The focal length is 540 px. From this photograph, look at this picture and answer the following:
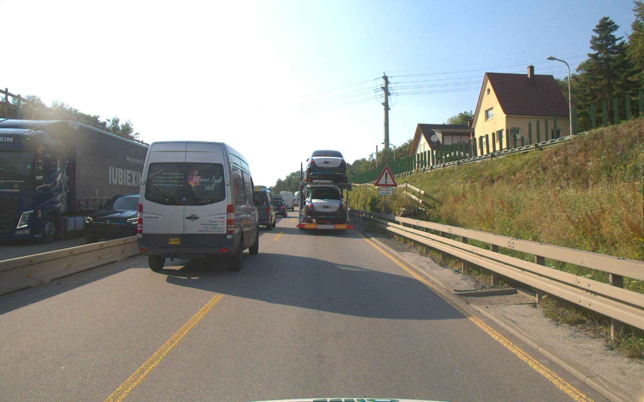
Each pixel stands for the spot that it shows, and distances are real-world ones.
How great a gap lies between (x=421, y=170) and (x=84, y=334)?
39.3 metres

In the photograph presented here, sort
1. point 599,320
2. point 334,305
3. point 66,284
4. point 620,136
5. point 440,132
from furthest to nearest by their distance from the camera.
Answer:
point 440,132
point 620,136
point 66,284
point 334,305
point 599,320

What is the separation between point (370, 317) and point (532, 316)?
6.82 feet

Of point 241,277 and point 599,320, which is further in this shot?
point 241,277

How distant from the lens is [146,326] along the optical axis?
6611mm

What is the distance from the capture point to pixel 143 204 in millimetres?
10165

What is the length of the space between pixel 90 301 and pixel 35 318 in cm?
116

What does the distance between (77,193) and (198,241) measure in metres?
11.5

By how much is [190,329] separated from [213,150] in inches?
180

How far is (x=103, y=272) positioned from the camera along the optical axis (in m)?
11.3

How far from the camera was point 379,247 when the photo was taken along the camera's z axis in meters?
17.8

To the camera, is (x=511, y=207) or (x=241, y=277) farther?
(x=511, y=207)

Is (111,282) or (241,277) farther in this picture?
(241,277)

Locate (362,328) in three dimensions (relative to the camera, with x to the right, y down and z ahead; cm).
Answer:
(43, 152, 660)

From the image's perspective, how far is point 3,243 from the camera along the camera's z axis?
18.0 metres

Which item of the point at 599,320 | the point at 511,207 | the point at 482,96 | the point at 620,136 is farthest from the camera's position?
the point at 482,96

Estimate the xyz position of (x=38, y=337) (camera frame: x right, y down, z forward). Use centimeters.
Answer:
(-319, 147, 599)

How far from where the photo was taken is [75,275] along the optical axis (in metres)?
10.8

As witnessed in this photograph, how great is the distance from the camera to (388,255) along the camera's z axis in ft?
50.4

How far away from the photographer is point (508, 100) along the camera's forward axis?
58.2 m

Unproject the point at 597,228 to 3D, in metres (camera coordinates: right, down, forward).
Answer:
(6.09, 0.66, 12.22)

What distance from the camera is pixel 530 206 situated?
54.6 ft

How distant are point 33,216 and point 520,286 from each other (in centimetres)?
1452
